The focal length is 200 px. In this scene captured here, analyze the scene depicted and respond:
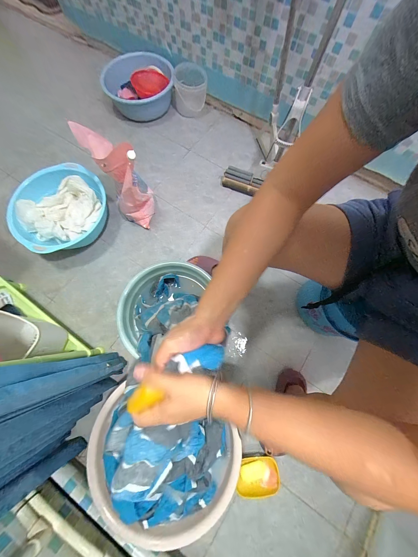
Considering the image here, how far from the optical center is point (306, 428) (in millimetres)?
213

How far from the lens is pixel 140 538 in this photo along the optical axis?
1.538ft

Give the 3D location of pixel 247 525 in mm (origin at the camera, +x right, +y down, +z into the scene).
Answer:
(114, 732, 589)

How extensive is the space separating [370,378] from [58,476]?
809 millimetres

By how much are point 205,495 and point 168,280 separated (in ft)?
1.975

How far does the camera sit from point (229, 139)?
1.042 meters

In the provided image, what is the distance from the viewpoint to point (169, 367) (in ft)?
0.884

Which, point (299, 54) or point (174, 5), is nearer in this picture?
point (299, 54)

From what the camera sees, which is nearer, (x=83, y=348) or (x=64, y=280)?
(x=83, y=348)

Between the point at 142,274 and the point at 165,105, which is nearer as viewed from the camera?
the point at 142,274

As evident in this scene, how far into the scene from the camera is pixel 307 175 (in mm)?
247

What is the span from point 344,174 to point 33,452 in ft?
2.792

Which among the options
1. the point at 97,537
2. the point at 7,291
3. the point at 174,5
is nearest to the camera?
the point at 97,537

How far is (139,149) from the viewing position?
0.977 m

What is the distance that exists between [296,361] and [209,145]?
1088 millimetres

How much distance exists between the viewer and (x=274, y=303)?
0.773 metres

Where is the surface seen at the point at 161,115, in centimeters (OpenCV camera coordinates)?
(-24.7, -84.6, 103.1)

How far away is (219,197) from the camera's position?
917 millimetres

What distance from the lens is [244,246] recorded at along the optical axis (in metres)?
0.275

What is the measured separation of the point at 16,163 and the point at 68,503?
4.659 feet

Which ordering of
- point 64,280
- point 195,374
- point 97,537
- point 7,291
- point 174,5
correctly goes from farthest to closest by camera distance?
1. point 174,5
2. point 64,280
3. point 7,291
4. point 97,537
5. point 195,374

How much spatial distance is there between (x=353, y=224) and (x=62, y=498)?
98.5 cm

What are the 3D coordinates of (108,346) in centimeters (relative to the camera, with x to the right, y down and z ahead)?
(-36.1, 24.5, 71.6)
